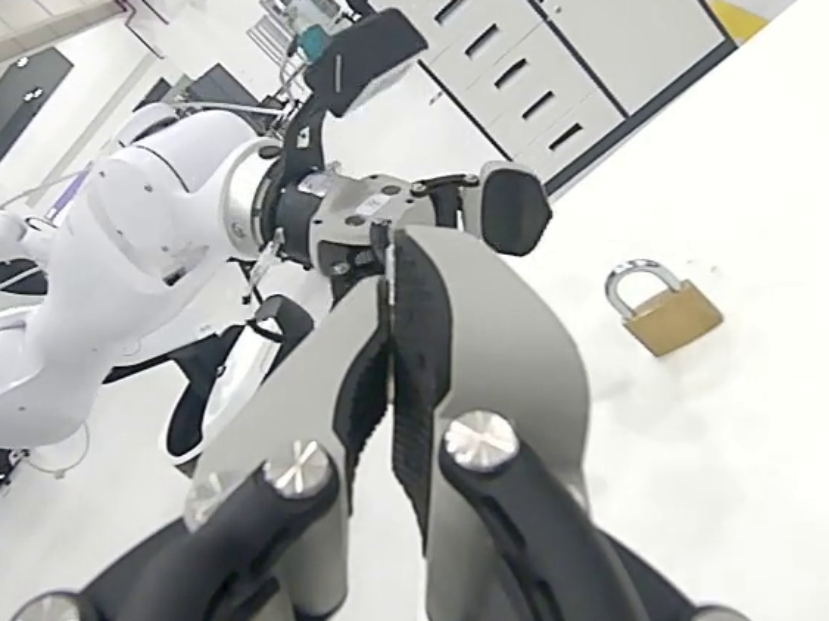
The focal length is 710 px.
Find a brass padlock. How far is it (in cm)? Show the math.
Location: (681, 312)
Edges: (629, 328), (684, 281)
Apparent size = sqrt((684 - 629)^2 + (328 - 281)^2) = 72 px
Real size ≈ 3.9 cm
Distance = focal length * real size / apparent size = 710 * 3.9 / 72 = 38.5 cm
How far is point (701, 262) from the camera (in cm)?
42.8
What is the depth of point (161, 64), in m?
6.285
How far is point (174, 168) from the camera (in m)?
0.452
